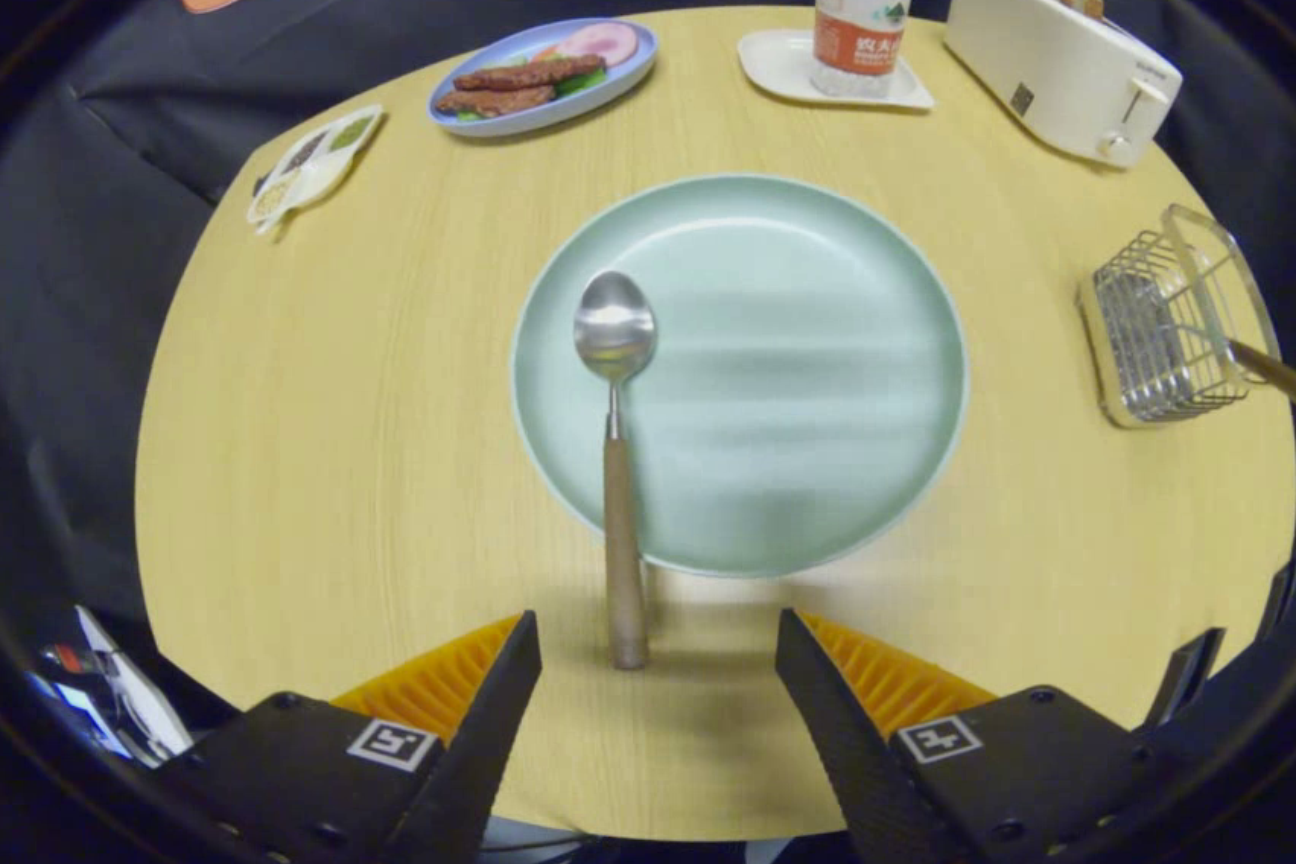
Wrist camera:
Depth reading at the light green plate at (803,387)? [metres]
0.216
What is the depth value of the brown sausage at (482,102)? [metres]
0.285
